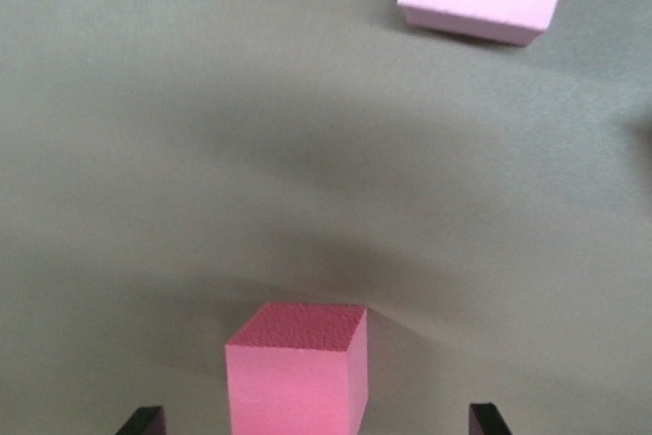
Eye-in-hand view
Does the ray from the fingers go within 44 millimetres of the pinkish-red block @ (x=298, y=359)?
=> Yes.
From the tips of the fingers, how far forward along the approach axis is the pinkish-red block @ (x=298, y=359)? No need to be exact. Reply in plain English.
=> Counting only the direction the gripper points, the pinkish-red block @ (x=298, y=359) is ahead of the jaw tips by 3 inches.
